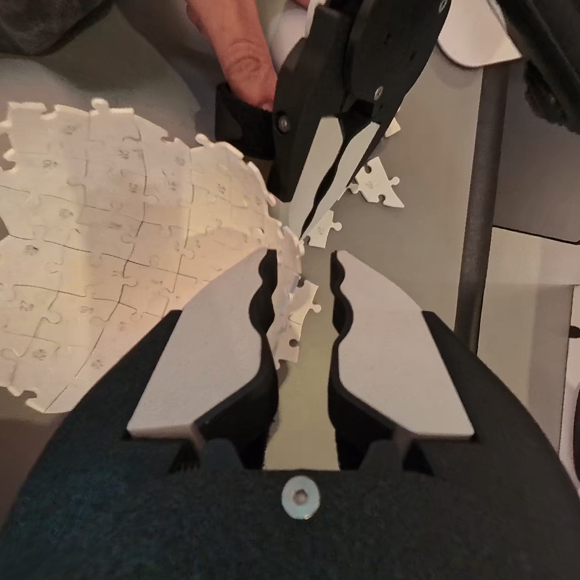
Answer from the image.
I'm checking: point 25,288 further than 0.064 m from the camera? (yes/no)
Yes.

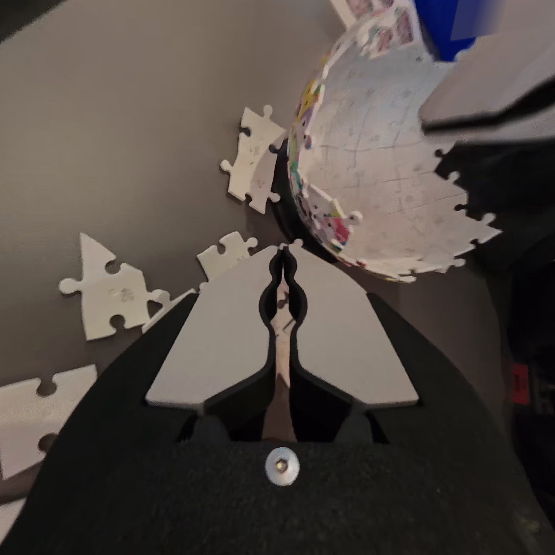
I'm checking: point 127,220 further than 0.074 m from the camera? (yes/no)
Yes.

